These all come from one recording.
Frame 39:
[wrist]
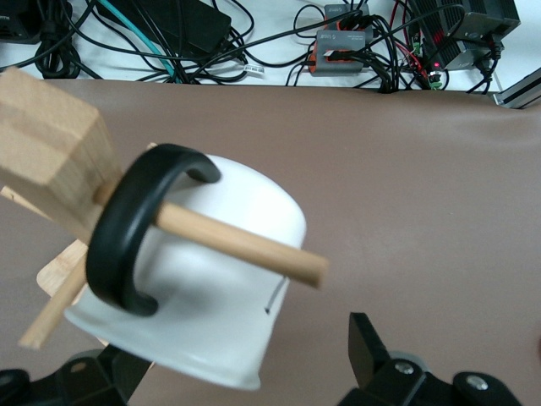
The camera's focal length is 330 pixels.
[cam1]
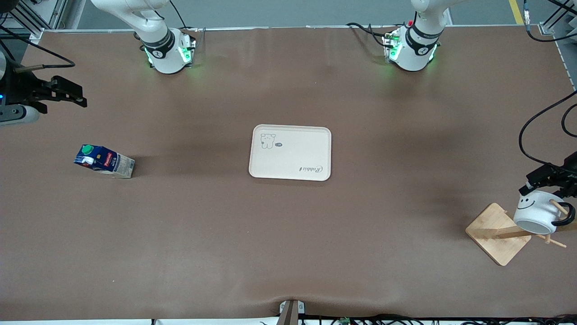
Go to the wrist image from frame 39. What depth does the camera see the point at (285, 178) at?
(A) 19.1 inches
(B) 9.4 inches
A
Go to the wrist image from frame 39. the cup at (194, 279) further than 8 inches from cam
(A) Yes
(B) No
B
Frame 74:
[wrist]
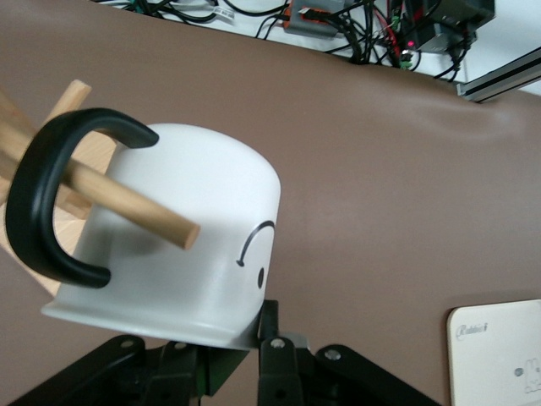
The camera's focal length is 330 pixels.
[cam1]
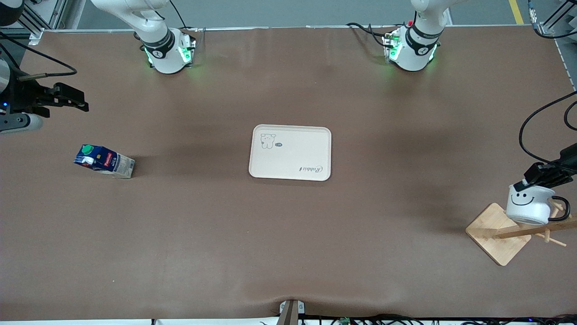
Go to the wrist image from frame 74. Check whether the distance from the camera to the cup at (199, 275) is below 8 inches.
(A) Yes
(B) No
A
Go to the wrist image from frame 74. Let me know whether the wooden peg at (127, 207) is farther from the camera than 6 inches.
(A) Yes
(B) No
B
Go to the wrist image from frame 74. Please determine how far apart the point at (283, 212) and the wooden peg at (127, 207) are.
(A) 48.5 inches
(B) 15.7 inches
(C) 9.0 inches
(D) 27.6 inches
B
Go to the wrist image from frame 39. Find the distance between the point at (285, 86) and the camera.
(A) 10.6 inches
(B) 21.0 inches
B
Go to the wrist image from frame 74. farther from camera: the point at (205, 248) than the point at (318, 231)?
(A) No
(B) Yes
A
